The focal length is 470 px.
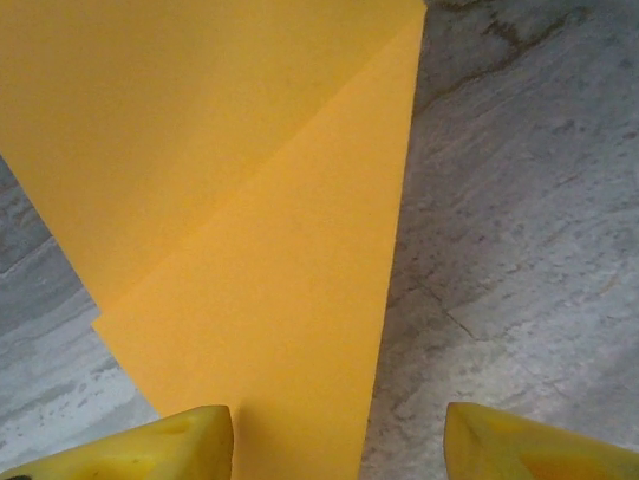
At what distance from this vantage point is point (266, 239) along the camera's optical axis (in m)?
0.114

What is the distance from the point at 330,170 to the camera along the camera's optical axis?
112mm

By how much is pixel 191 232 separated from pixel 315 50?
5.5cm

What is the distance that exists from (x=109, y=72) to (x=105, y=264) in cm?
5.0

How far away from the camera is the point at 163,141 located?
120 millimetres

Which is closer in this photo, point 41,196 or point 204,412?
point 204,412

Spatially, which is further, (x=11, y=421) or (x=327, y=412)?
(x=11, y=421)

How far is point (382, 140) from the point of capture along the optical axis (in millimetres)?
109

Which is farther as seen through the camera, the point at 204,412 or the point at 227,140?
the point at 227,140

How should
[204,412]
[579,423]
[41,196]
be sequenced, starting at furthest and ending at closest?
[41,196], [579,423], [204,412]

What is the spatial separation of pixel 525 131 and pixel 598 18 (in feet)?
0.099

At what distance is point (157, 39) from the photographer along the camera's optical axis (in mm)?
119

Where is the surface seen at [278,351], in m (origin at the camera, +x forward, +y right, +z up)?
(0.110, -0.010, -0.027)

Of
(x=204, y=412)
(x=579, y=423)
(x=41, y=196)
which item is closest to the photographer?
(x=204, y=412)

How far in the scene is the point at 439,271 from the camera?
0.364 feet

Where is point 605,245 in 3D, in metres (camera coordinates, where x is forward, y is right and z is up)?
(0.105, 0.066, -0.001)

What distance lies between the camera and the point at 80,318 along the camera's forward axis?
125 mm

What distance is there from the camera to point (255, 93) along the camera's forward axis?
11.7cm

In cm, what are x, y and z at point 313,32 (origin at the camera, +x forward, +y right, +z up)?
(11.4, -0.1, 5.0)

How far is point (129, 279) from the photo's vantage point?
122mm

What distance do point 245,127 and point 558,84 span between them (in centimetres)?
7.5

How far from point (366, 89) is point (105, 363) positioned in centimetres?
9.8

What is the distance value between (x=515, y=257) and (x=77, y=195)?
0.113 meters
